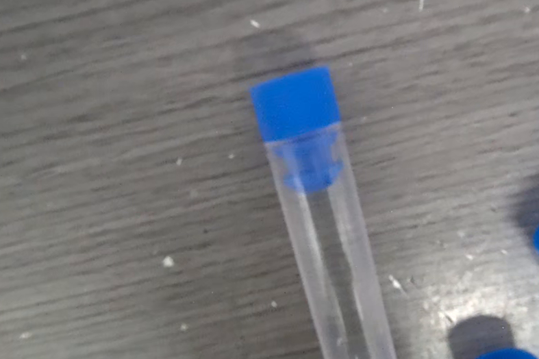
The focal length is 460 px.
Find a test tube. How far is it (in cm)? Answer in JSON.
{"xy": [294, 100], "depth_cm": 8.4}
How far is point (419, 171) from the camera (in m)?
0.096
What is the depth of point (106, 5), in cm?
8.8
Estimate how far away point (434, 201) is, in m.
0.098
